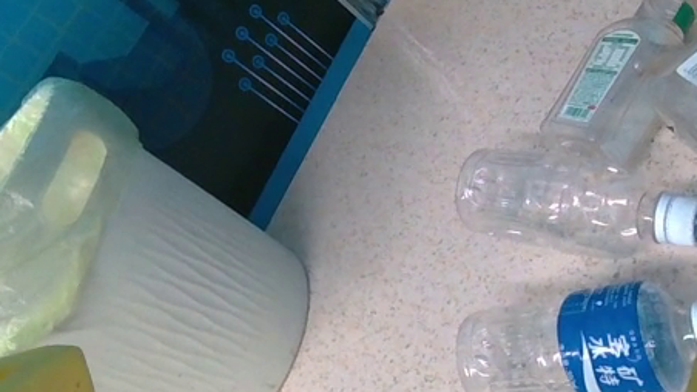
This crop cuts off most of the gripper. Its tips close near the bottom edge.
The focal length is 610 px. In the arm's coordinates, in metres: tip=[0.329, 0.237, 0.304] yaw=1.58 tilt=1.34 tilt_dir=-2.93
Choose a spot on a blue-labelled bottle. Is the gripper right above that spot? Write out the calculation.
Blue-labelled bottle: pixel (600, 343)
Going straight down, the gripper lands: below the picture
Offset right in the picture ≈ -0.046 m
Offset up in the picture ≈ 0.114 m
Picture right, in the arm's axes = (cos(yaw), sin(yaw)) = (cos(1.58), sin(1.58)) = (-0.009, 1.000)
Picture up, in the arm's axes = (-sin(yaw), cos(yaw)) = (-1.000, -0.009)
Move = offset right · picture right + offset up · picture up = -0.046 · (-0.009, 1.000) + 0.114 · (-1.000, -0.009) = (-0.114, -0.047) m
New position = tip + move = (0.329, 0.237) + (-0.114, -0.047) = (0.215, 0.190) m
Length of the move = √((-0.114)² + (-0.047)²) = 0.123 m
Lined up (within 0.02 m)? 0.123 ≥ 0.02, so no
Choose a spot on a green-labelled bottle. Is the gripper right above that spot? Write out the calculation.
Green-labelled bottle: pixel (616, 76)
Going straight down, the gripper lands: below the picture
Offset right in the picture ≈ 0.017 m
Offset up in the picture ≈ 0.287 m
Picture right, in the arm's axes = (cos(yaw), sin(yaw)) = (cos(1.58), sin(1.58)) = (-0.009, 1.000)
Picture up, in the arm's axes = (-sin(yaw), cos(yaw)) = (-1.000, -0.009)
Move = offset right · picture right + offset up · picture up = 0.017 · (-0.009, 1.000) + 0.287 · (-1.000, -0.009) = (-0.287, 0.014) m
New position = tip + move = (0.329, 0.237) + (-0.287, 0.014) = (0.042, 0.251) m
Length of the move = √((-0.287)² + 0.014²) = 0.287 m
Lined up (within 0.02 m)? 0.287 ≥ 0.02, so no
